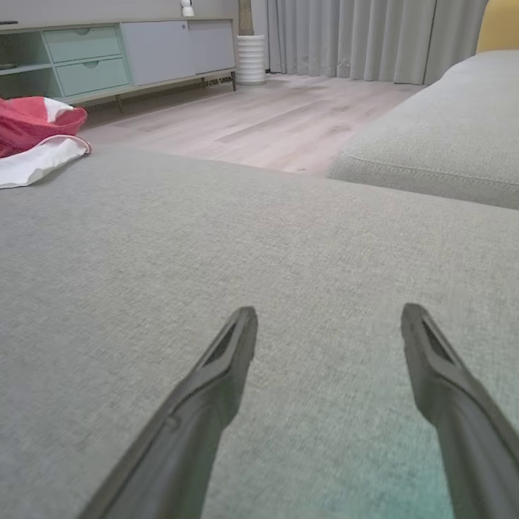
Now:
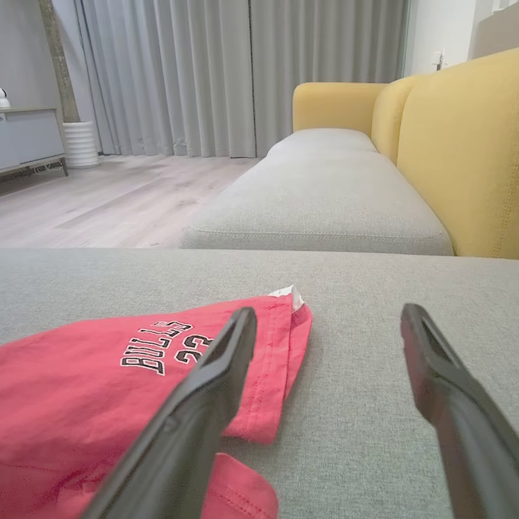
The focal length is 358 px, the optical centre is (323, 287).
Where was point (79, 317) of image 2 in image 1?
[170, 263]
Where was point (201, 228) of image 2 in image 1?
[357, 155]
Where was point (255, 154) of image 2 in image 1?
[422, 81]
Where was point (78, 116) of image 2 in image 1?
[252, 29]
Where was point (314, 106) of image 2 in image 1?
[510, 21]
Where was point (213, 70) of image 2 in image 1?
out of view
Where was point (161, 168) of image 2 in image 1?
[322, 90]
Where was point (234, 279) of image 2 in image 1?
[404, 242]
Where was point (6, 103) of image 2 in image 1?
[190, 12]
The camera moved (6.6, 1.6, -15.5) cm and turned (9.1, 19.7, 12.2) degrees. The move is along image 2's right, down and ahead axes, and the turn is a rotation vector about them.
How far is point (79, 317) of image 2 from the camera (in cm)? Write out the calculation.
In image 1: (170, 263)
Lens distortion: small
With the camera's turn undone = (170, 263) rotated by (-9.1, -19.7, -12.2) degrees = (-6, 379)
Parallax in x = -6 - 79 = -85 px
Pixels from centre = -6 - 323 = -329 px
Depth = (focal length · move right - pixels from centre · move ahead) / parallax = (358 · 6.6 - (-329) · (-15.5)) / (-85) = (2362.8 - 5099.5) / (-85) = -2736.7 / (-85) = 32.2 cm
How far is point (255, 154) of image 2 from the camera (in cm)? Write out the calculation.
In image 1: (422, 81)
Lens distortion: small
With the camera's turn undone = (422, 81) rotated by (-9.1, -19.7, -12.2) degrees = (259, 151)
Parallax in x = 259 - 255 = 4 px, too small to triangulate
Estimated depth ≈ 379.2 cm
